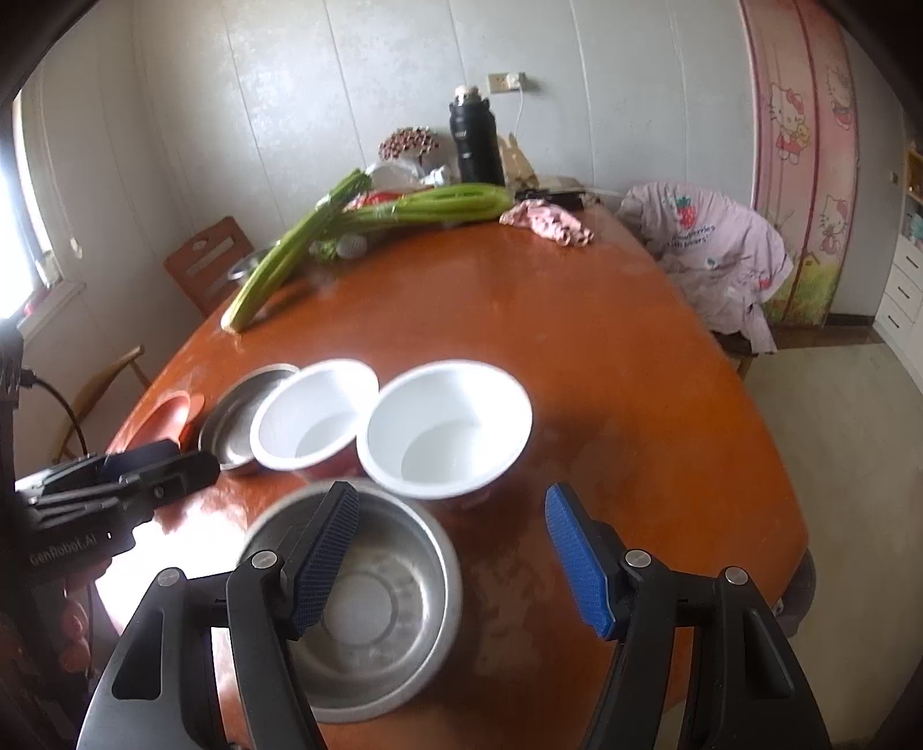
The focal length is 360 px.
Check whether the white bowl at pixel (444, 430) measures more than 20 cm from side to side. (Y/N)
N
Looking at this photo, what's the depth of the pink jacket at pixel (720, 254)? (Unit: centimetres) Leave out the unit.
85.1
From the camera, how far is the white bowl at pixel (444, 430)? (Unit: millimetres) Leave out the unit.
270
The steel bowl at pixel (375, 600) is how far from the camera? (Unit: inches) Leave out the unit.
7.4
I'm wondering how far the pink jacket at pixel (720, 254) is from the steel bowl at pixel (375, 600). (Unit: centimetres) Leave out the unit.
127.0
